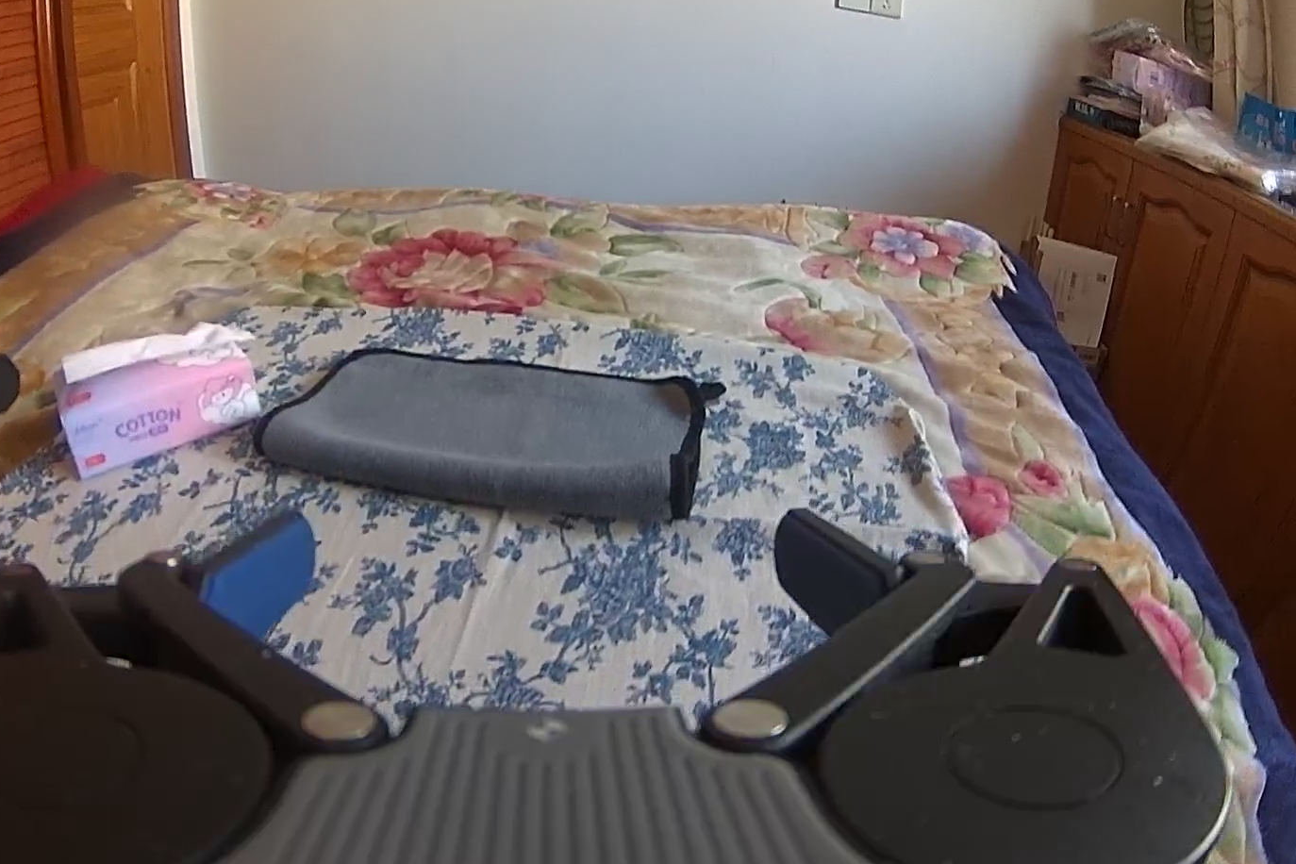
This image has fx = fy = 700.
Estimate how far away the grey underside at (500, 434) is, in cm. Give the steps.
Actual size ≈ 27.6 cm
Endpoints: (284, 409), (672, 455)
Size in the image = √((672 - 284)² + (455 - 409)²) = 391 px
Distance from the camera = focal length × actual size / size in the image = 700 × 27.6 / 391 = 49.4 cm
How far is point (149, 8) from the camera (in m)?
1.591
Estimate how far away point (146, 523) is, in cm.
38.8
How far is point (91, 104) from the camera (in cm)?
146.1
